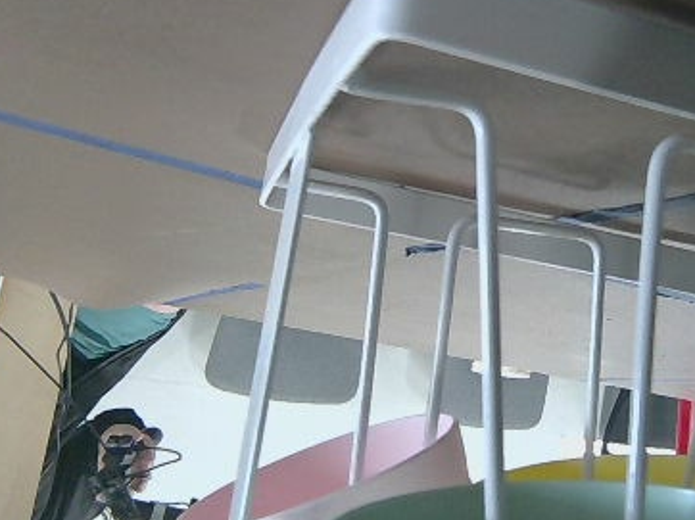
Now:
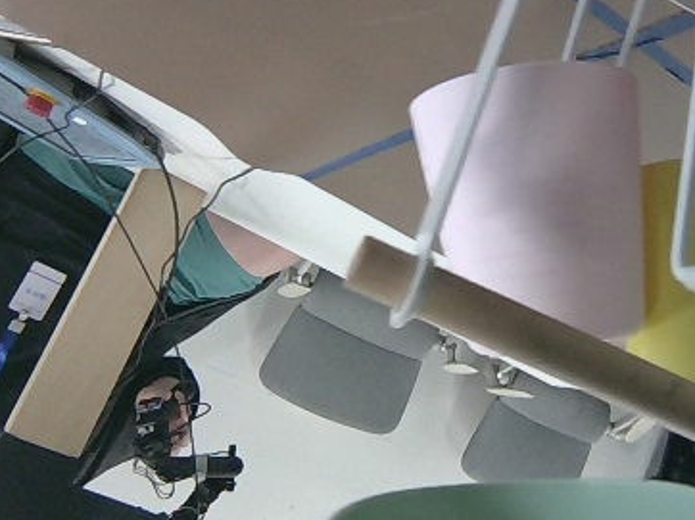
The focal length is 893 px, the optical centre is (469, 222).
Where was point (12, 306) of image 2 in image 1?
out of view
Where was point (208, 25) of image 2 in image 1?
out of view
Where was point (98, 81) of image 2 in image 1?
out of view
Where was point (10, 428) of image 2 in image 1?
out of view
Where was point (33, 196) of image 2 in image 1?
out of view
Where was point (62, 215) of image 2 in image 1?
out of view
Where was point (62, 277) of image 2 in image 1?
out of view
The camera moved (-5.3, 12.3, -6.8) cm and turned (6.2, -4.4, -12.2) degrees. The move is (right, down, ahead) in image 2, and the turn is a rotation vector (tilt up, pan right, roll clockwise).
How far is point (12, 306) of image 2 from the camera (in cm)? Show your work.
Same point in image 1: out of view, so can't triangulate
Depth by eye ≈ 147.2 cm
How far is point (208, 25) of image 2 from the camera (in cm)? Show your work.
Same point in image 1: out of view, so can't triangulate
Depth by eye ≈ 52.0 cm
